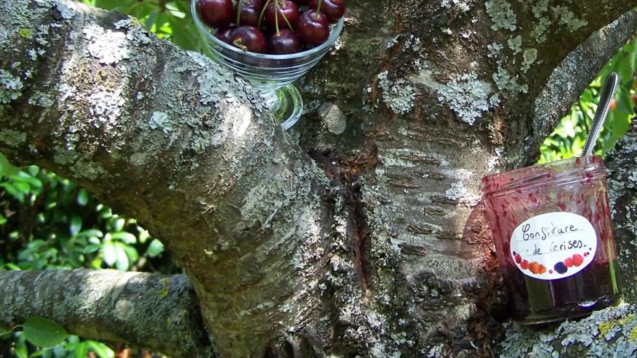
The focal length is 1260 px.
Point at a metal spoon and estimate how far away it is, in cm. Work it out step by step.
Pixel: (601, 113)
Edges: (585, 158), (615, 72)
Size in the image = √((615 − 585)² + (158 − 72)²) = 91 px
Physical size ≈ 6.5 cm
Distance = focal length × physical size ÷ size in the image = 1260 × 6.5 ÷ 91 = 90.0 cm
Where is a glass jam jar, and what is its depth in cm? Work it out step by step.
Pixel: (553, 239)
Edges: (540, 164), (568, 318)
Size in the image = √((568 − 540)² + (318 − 164)²) = 157 px
Physical size ≈ 10.2 cm
Distance = focal length × physical size ÷ size in the image = 1260 × 10.2 ÷ 157 = 81.9 cm
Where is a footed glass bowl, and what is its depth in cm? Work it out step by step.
Pixel: (265, 66)
Edges: (190, 12), (303, 100)
Size in the image = √((303 − 190)² + (100 − 12)²) = 143 px
Physical size ≈ 9.9 cm
Distance = focal length × physical size ÷ size in the image = 1260 × 9.9 ÷ 143 = 87.2 cm
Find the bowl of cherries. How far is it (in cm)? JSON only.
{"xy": [268, 28], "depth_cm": 87.0}
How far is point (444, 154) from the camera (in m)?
0.88
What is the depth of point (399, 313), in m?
0.83
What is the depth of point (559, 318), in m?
0.81
